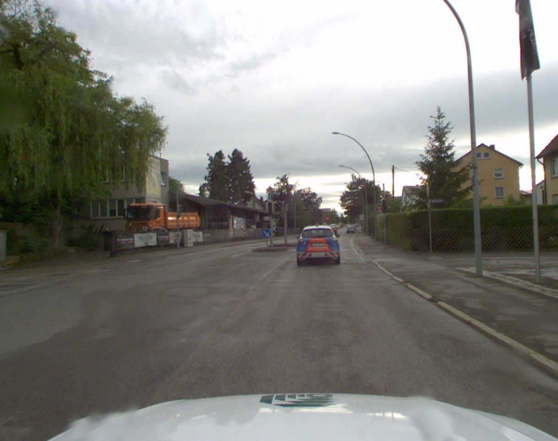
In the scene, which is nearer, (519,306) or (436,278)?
(519,306)

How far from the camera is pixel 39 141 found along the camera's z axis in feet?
72.1

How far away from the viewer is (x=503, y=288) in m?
9.21

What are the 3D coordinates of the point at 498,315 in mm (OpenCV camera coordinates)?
(3378, 1446, 6741)

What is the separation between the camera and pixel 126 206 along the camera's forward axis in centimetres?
4050

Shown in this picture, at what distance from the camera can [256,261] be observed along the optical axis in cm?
1944

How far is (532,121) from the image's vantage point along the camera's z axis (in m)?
10.2

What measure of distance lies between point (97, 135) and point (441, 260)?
18.3m

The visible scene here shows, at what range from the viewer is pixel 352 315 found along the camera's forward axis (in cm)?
732

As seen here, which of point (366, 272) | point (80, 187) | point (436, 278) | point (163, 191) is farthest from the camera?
point (163, 191)

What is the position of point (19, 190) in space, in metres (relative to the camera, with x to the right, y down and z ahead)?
(-13.58, -1.53, 23.68)

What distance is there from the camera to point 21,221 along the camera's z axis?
3113 centimetres

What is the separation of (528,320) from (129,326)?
5.92m

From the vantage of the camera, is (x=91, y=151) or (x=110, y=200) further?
(x=110, y=200)

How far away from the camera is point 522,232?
20378 millimetres

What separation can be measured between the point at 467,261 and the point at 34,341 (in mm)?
13263

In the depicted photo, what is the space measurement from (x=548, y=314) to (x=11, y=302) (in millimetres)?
10249

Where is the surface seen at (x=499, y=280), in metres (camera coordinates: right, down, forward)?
(5.14, 1.38, 10.22)

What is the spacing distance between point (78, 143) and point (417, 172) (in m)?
21.5

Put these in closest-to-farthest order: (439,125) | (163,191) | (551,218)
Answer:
(551,218) < (439,125) < (163,191)

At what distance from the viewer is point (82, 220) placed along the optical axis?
1618 inches

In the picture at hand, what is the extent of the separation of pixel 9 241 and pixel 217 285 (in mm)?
19690
